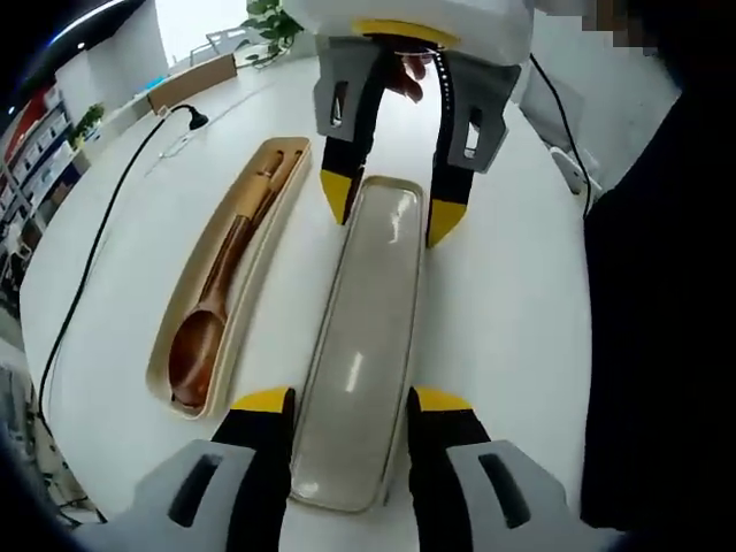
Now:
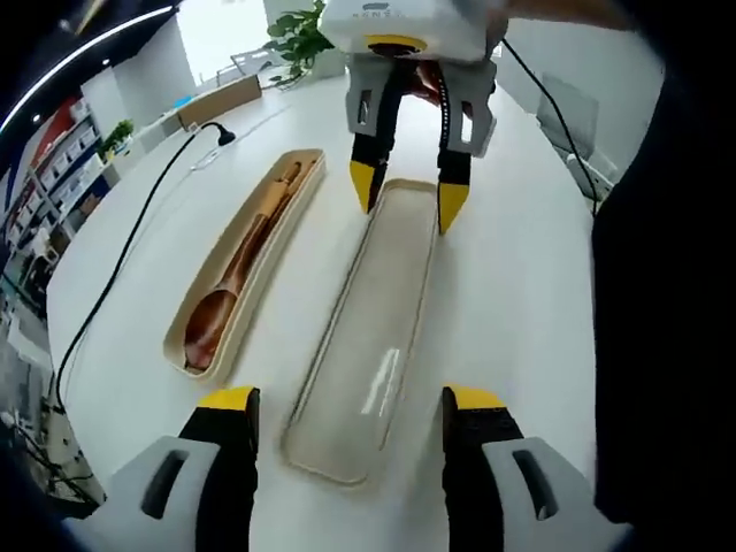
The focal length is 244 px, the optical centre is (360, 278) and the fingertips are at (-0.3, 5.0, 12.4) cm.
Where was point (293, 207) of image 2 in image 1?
[281, 204]
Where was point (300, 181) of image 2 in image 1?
[286, 174]
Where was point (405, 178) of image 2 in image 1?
[383, 176]
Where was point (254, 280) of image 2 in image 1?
[243, 294]
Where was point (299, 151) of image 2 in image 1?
[281, 138]
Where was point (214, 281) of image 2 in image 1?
[192, 299]
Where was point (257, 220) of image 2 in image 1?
[236, 223]
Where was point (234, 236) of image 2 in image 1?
[211, 242]
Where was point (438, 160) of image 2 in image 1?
[434, 173]
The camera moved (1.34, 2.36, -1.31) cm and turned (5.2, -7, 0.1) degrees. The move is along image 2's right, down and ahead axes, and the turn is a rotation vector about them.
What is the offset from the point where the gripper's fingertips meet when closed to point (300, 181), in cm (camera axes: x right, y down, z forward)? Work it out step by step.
Match in image 1: (286, 174)
Lens distortion: small
With the camera's turn undone = (286, 174) rotated by (-5.2, 7, -0.1) degrees = (319, 202)
Parallax in y = 202 - 181 = 21 px
Pixels from centre = 202 - 278 = -76 px
Depth = (focal length * move down - pixels from centre * move ahead) / parallax = (244 * 2.36 - (-76) * (-1.31)) / 21 = (575.84 - 99.56) / 21 = 476.28 / 21 = 22.7 cm
Right of the camera ~ -6.0 cm
Down from the camera ~ -9.8 cm
Offset = (right, down, depth) - fingertips = (-6.0, -9.8, 22.7) - (-0.3, 5.0, 12.4) = (-5.7, -14.8, 10.3) cm
Between the fingers? no
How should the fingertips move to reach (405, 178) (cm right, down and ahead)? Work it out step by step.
Match in image 1: (383, 176)
Lens distortion: small
With the camera's turn undone = (383, 176) rotated by (-5.2, 7, -0.1) degrees = (412, 199)
Parallax in y = 199 - 178 = 21 px
Pixels from centre = 199 - 278 = -79 px
Depth = (focal length * move down - pixels from centre * move ahead) / parallax = (244 * 2.36 - (-79) * (-1.31)) / 21 = (575.84 - 103.49) / 21 = 472.35 / 21 = 22.5 cm
Right of the camera ~ 4.5 cm
Down from the camera ~ -9.9 cm
Offset = (right, down, depth) - fingertips = (4.5, -9.9, 22.5) - (-0.3, 5.0, 12.4) = (4.8, -14.9, 10.1) cm
Between the fingers? no
